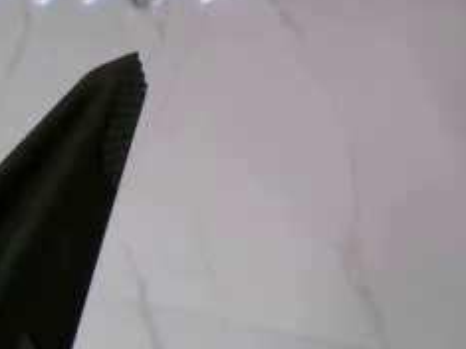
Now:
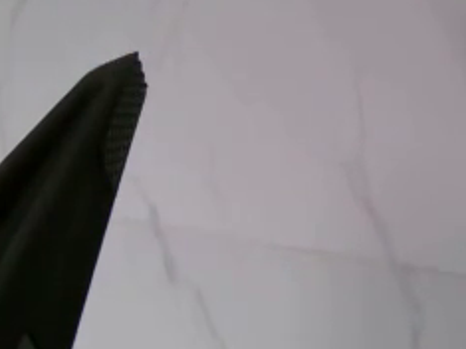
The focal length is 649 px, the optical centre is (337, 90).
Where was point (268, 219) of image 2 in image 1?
[259, 300]
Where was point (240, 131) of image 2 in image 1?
[232, 204]
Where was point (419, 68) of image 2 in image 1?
[415, 142]
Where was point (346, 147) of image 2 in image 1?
[339, 225]
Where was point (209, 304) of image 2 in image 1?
out of view
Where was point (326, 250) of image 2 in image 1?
[317, 336]
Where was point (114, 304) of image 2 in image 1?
out of view
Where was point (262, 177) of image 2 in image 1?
[254, 254]
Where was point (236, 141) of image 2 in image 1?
[228, 215]
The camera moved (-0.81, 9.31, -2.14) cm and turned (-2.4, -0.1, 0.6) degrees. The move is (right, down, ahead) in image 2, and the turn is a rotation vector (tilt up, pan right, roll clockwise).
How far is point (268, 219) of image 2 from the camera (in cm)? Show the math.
In image 1: (259, 300)
Lens distortion: small
With the camera's turn undone = (259, 300) rotated by (2.4, 0.1, -0.6) degrees = (263, 271)
Shift in y = 271 − 219 = 52 px
Pixels from centre = 271 − 90 = 181 px
Depth = (focal length × move down − pixels from centre × move ahead) ÷ shift = (649 × 9.31 − 181 × (-2.14)) ÷ 52 = (6042.19 − (-387.34)) ÷ 52 = 6429.53 ÷ 52 = 123.6 cm
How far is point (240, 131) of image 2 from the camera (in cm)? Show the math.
In image 1: (232, 204)
Lens distortion: small
With the camera's turn undone = (232, 204) rotated by (2.4, 0.1, -0.6) degrees = (235, 177)
Shift in y = 177 − 131 = 46 px
Pixels from centre = 177 − 90 = 87 px
Depth = (focal length × move down − pixels from centre × move ahead) ÷ shift = (649 × 9.31 − 87 × (-2.14)) ÷ 46 = (6042.19 − (-186.18)) ÷ 46 = 6228.37 ÷ 46 = 135.4 cm
